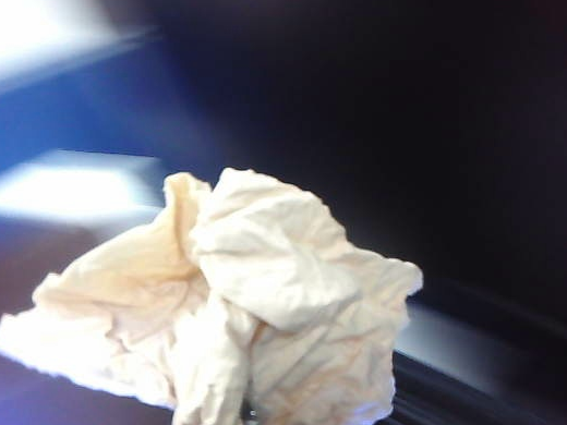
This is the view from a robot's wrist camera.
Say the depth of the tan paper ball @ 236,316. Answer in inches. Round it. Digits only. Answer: 5
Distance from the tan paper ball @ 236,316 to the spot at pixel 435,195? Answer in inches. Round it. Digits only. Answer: 8
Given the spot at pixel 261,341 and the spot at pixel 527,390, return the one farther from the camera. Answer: spot at pixel 527,390
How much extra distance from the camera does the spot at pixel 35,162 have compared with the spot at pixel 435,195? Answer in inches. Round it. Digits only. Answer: 17
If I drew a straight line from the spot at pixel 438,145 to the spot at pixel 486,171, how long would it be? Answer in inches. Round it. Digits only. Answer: 1
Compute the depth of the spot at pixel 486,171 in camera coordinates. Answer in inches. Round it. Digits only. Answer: 10
